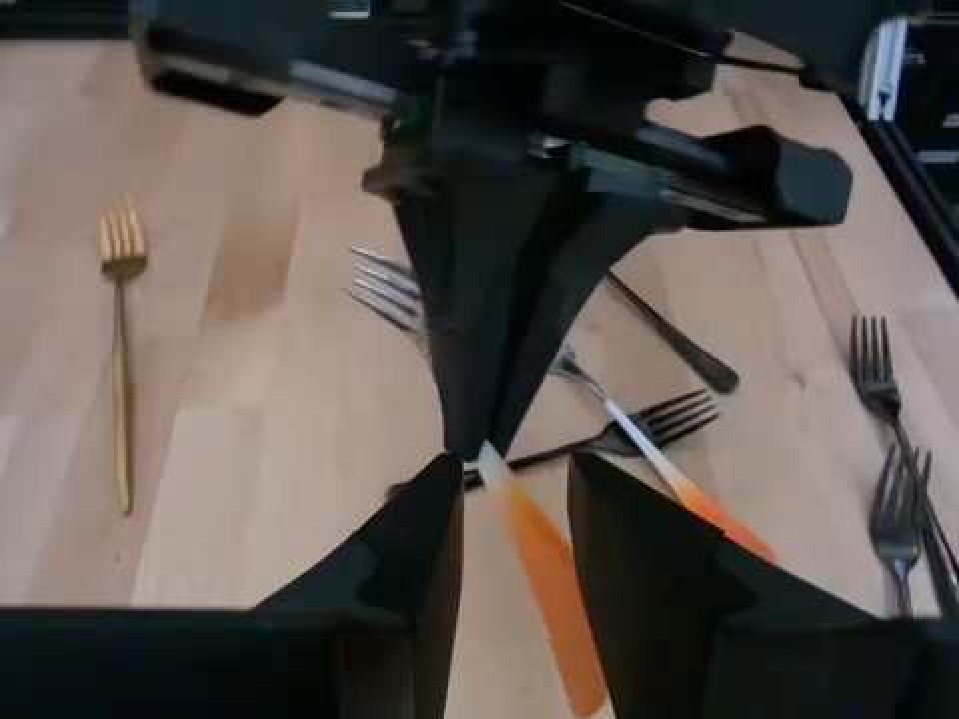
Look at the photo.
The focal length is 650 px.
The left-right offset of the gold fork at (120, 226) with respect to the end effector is 229 mm to the left.
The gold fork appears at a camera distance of 421 mm.
